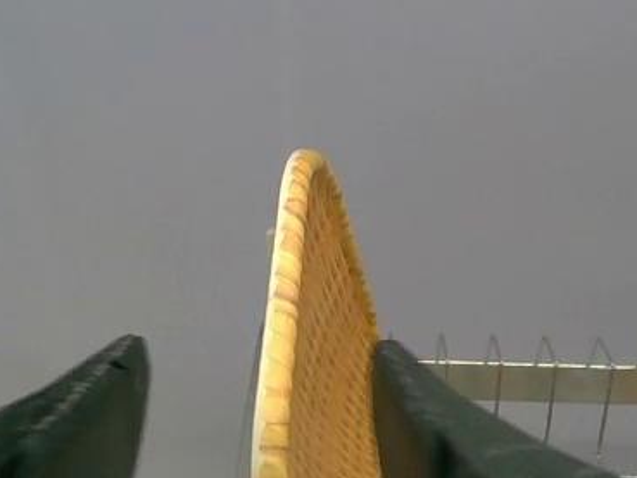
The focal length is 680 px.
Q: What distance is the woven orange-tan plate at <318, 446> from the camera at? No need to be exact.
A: I'd say 8 in.
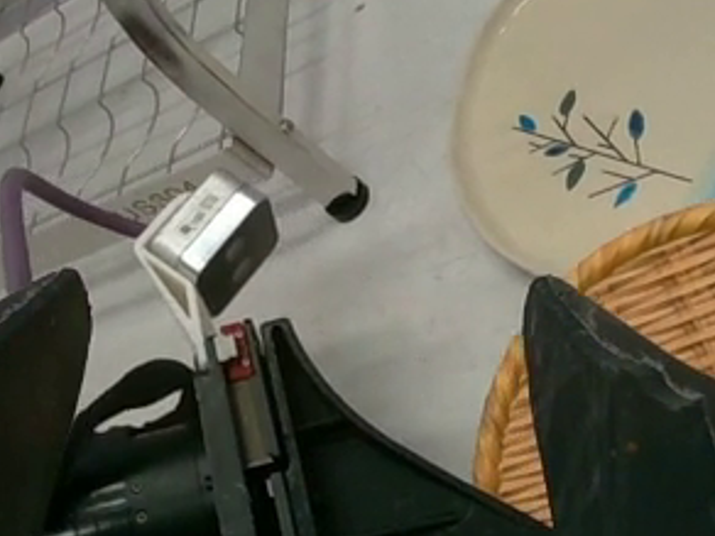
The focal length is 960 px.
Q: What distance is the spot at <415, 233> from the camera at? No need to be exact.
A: I'd say 18 in.
